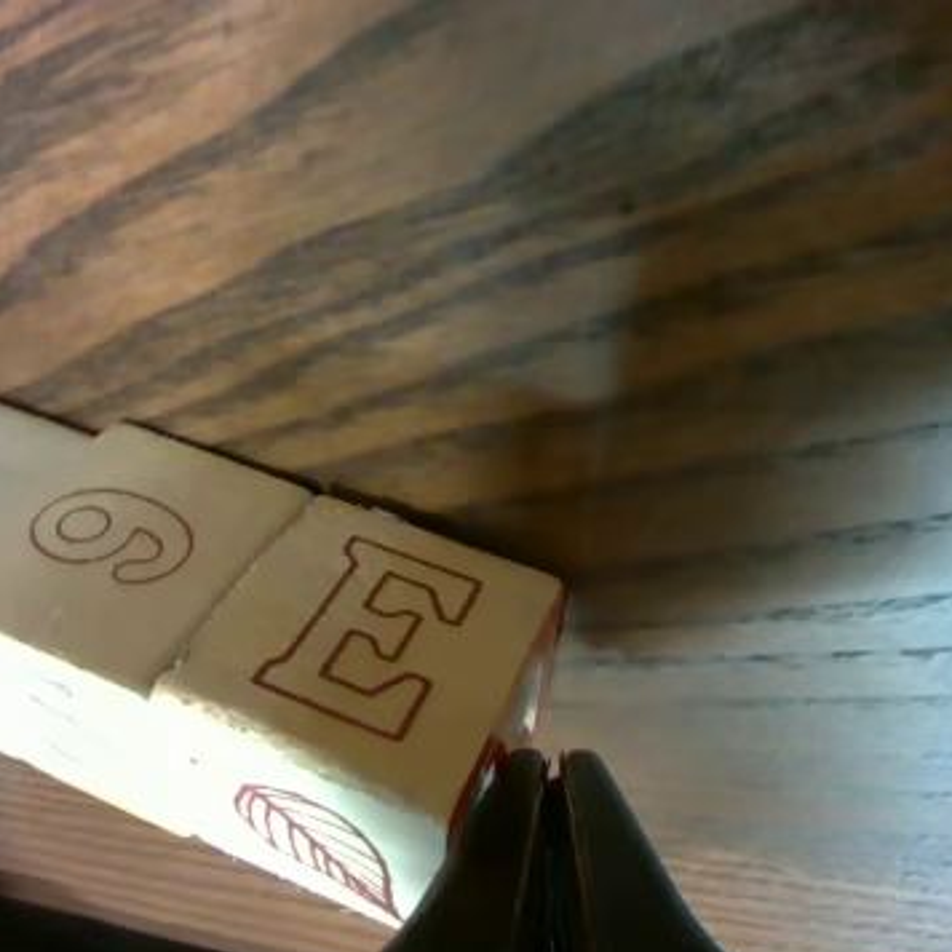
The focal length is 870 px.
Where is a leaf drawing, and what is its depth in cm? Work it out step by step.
Pixel: (300, 827)
Edge pixels: (240, 794), (388, 878)
Size in pixels = sqrt((388 - 240)**2 + (878 - 794)**2) = 170 px
Actual size ~ 1.7 cm
Distance from the camera = focal length * actual size / size in pixels = 870 * 1.7 / 170 = 8.7 cm
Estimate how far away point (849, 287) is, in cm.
6.8
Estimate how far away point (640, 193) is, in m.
0.069
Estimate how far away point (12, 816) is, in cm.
22.8
